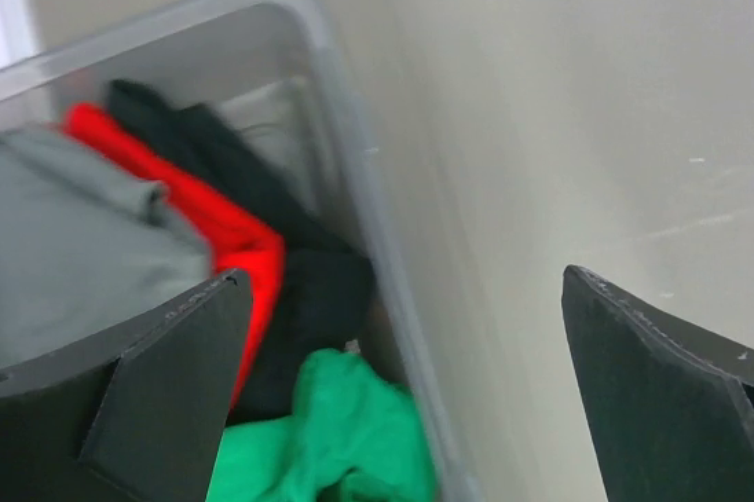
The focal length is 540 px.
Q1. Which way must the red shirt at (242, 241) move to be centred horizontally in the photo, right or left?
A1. Right

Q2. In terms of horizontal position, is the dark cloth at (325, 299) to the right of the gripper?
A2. No

